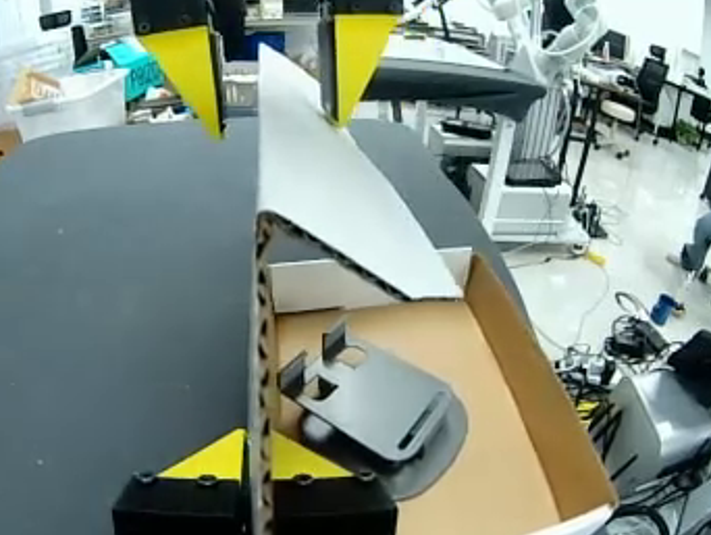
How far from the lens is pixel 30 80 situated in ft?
3.045

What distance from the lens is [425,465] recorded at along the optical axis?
19.5cm

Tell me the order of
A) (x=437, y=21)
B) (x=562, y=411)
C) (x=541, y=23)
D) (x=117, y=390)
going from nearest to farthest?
(x=562, y=411) < (x=117, y=390) < (x=541, y=23) < (x=437, y=21)

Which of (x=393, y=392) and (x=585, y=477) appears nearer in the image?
(x=585, y=477)

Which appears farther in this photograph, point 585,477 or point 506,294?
point 506,294

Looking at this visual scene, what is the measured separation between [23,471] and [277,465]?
179 mm

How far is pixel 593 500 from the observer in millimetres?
158

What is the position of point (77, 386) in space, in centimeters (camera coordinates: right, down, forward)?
(-16.1, 7.2, 21.5)

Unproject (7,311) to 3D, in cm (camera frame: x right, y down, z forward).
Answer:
(-26.2, 3.3, 25.6)

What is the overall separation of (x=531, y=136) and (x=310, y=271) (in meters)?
1.849

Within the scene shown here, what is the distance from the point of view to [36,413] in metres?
0.193

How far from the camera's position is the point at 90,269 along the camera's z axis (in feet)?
1.013

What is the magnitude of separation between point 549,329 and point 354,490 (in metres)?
1.601

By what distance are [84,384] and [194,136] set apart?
45.0 cm

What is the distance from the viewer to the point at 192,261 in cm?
32.8

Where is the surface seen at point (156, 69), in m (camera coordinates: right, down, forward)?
(-0.758, -0.808, 1.502)

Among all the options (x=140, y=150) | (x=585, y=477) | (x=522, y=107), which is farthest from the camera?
(x=522, y=107)

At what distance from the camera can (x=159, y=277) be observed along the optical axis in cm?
30.7

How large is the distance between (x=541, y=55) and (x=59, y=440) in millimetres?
1958

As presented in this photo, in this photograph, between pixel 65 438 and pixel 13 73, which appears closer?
pixel 65 438

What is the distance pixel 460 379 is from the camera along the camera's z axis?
24.5cm

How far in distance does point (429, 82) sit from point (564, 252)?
46.37 inches

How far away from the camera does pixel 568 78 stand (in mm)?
1636
